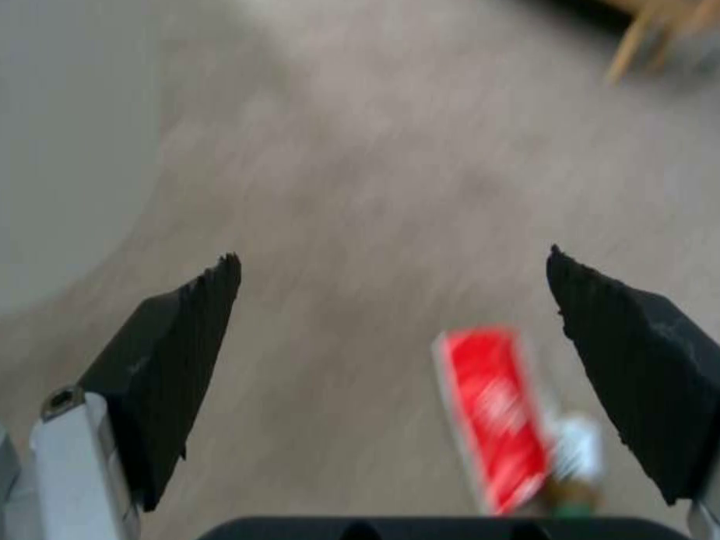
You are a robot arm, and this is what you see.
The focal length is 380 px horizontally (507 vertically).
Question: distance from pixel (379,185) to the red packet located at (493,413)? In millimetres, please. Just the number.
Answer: 373

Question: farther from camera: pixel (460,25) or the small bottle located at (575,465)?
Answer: pixel (460,25)

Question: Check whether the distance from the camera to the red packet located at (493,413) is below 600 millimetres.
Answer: yes

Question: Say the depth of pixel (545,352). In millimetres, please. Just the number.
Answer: 505

